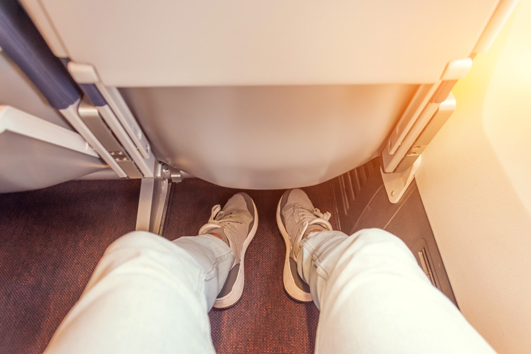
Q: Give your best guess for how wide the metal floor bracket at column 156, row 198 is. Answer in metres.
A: 0.066 m
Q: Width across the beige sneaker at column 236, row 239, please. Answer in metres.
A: 0.121 m
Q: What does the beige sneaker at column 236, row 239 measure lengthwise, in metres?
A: 0.272 m
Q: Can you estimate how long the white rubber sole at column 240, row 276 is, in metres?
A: 0.250 m
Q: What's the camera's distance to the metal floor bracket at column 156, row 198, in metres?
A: 0.836 m
